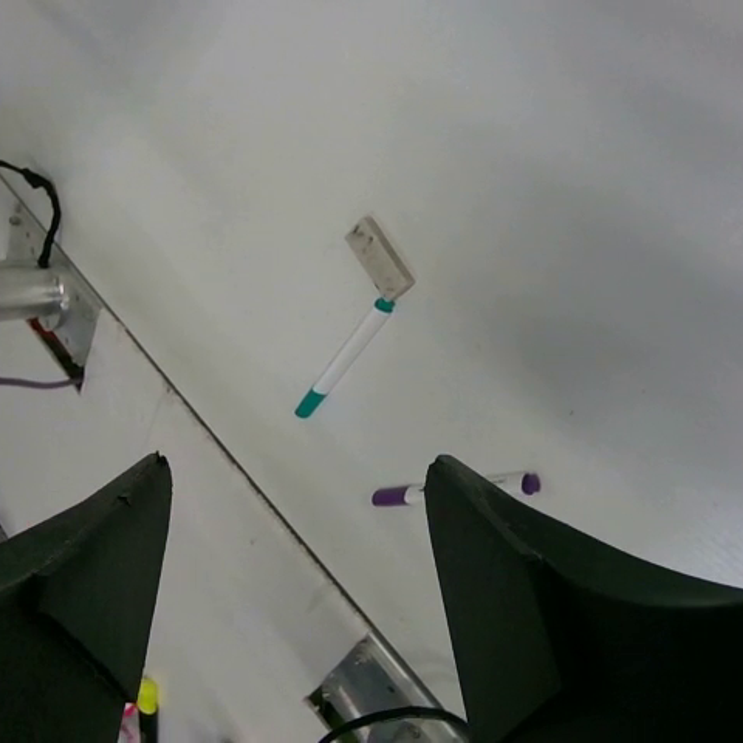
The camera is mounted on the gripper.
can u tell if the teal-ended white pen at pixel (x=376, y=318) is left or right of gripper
right
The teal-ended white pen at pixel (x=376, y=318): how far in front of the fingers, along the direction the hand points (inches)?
8.5
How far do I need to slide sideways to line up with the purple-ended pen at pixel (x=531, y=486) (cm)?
right 13.4
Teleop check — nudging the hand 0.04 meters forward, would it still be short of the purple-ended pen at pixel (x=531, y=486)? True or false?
True.
